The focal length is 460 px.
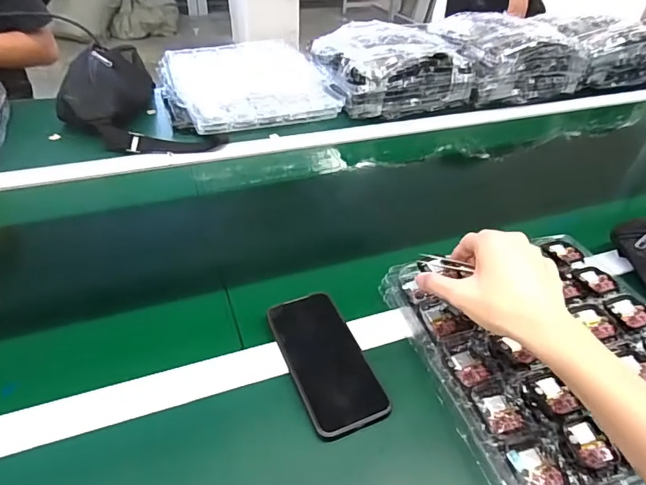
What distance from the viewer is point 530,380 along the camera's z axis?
0.433 metres

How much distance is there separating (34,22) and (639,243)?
126.5 centimetres

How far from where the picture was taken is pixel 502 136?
1.071 m

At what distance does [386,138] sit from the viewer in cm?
97.2

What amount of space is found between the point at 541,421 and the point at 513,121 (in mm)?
830

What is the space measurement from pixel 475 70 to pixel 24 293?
144.1 centimetres

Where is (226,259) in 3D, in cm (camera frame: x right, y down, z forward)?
(-53.2, 9.2, 256.2)

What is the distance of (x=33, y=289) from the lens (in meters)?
1.489

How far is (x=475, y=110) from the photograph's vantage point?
101.4 cm

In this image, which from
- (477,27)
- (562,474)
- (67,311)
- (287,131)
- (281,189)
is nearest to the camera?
(562,474)

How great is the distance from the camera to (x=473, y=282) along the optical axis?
1.406 feet

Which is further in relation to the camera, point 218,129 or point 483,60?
point 483,60

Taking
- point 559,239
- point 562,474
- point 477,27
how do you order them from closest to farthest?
point 562,474 < point 559,239 < point 477,27

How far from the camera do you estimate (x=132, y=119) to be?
31.94 inches

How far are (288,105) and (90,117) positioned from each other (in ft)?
1.090

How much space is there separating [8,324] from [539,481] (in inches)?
62.56

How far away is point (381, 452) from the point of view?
0.416 meters

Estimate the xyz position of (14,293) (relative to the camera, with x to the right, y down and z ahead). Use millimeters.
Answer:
(-937, 154, 1427)

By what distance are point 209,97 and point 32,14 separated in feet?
1.767

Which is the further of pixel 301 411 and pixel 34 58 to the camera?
pixel 34 58

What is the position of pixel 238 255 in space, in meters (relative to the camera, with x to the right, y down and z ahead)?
(-0.474, 0.073, 2.614)

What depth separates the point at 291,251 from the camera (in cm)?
271.9

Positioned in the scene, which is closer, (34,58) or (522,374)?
(522,374)
